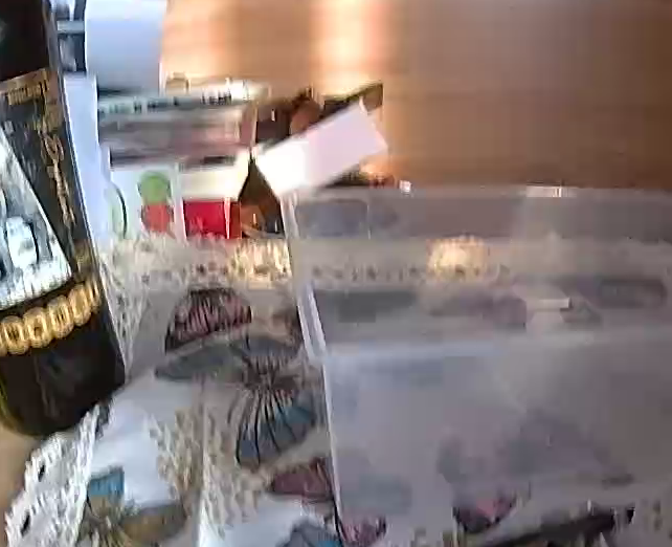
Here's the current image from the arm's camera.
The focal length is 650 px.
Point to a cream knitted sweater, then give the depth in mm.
I'd need a view that shows the cream knitted sweater, and this one doesn't.
Could you estimate how far the surface at column 402, row 479 is from the camera?
Roughly 211 mm.
How far back from the butterfly cloth at column 130, row 519 is the surface at column 102, row 122 along the optical axis?
The surface at column 102, row 122 is 78 mm farther back.
The box at column 580, row 362 is how far from the surface at column 437, row 44?
They're about 301 mm apart.
